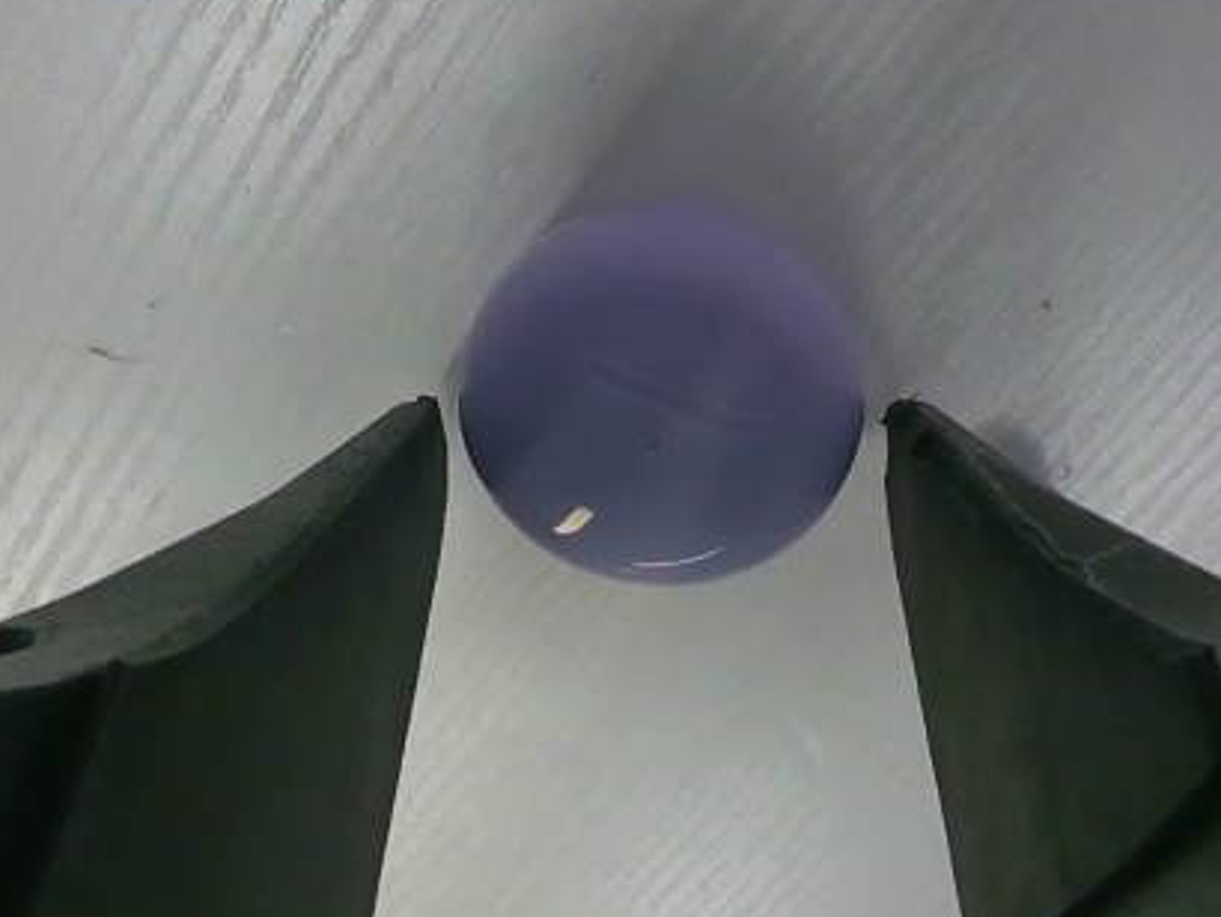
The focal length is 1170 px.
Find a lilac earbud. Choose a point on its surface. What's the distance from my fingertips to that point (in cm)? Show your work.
Where the fingertips would meet: pixel (664, 424), depth ≈ 14.9 cm
Lilac earbud: pixel (662, 394), depth ≈ 13.3 cm
Ahead = object depth - fingertip depth = 13.3 - 14.9 = -1.6 cm
Right of the fingertips ≈ 0.0 cm
Down from the fingertips ≈ -0.5 cm
Distance = √(ahead² + right² + down²) = √((-1.6)² + 0.0² + (-0.5)²) = 1.7 cm
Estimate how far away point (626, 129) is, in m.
0.140
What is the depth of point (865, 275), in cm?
14.6
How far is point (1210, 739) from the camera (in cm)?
6.0
